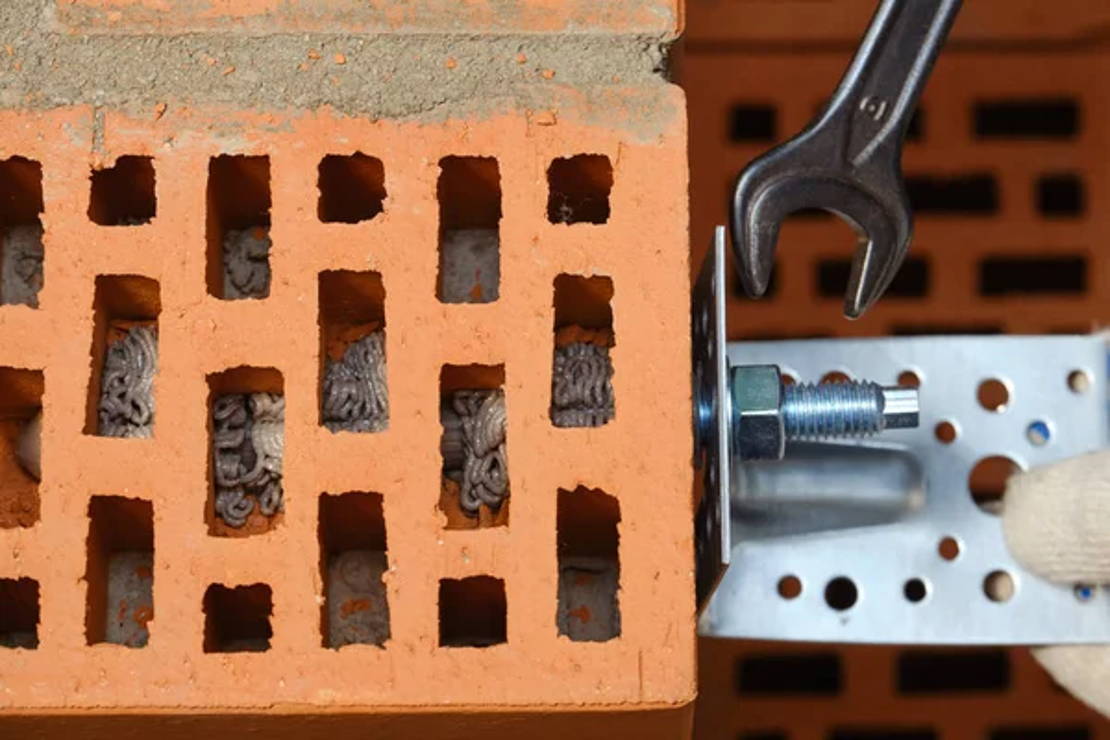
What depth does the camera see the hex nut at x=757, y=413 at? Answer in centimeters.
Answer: 41.8 cm
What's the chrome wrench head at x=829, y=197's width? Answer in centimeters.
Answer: 3.5 cm
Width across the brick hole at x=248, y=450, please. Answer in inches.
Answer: 0.5 in
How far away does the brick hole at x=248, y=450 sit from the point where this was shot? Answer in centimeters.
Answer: 41.5 cm
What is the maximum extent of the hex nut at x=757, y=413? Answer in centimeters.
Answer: 1.8 cm
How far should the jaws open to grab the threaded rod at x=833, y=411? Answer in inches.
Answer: 0.4 in
